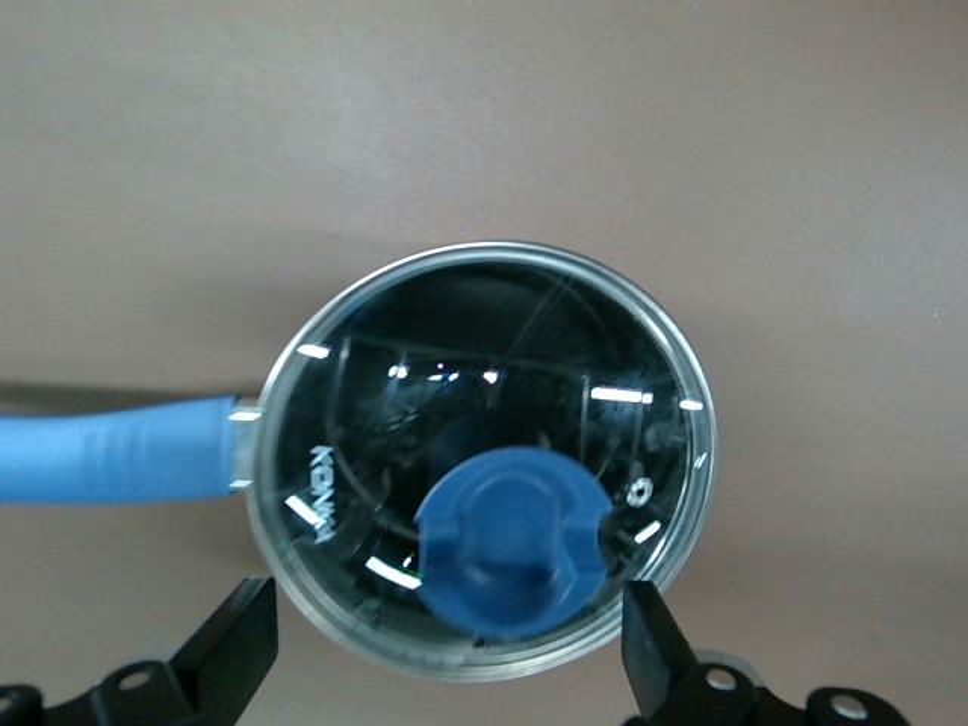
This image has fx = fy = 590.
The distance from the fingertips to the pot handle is 116 millimetres.
